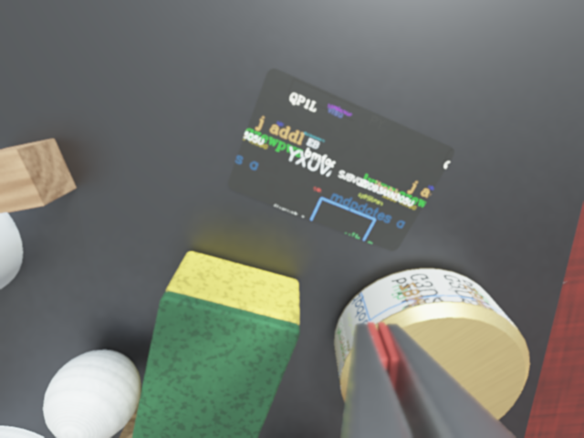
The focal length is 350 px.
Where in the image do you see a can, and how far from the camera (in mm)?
(444, 331), 147 mm

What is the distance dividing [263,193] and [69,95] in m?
0.09

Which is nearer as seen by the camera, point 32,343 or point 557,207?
point 557,207

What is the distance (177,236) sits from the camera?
6.65 inches

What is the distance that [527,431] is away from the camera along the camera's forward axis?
22.1 centimetres

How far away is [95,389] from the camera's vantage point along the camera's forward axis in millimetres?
164

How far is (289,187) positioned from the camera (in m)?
0.16

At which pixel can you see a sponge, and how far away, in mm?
(217, 350), 145 mm

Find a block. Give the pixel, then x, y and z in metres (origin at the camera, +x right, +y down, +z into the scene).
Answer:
[32, 175], at (-0.099, -0.017, 0.136)

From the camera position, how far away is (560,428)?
0.22 m

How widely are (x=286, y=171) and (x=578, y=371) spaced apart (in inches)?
7.98

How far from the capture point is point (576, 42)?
13.7 centimetres

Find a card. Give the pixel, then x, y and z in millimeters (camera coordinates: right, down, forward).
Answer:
(336,161), at (19, -25, 154)

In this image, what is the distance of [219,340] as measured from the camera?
14.3 centimetres

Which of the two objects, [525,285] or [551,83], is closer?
[551,83]

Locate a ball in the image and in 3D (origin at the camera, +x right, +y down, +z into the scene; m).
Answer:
[92,396], at (-0.091, 0.081, 0.162)

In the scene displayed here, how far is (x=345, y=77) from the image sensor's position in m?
0.14

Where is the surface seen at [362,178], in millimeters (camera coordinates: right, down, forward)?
(31, -18, 157)

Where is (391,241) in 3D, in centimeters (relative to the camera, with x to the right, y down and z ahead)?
(4.8, 1.1, 16.9)

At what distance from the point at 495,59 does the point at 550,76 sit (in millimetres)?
24

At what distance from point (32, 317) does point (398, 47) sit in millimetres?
219
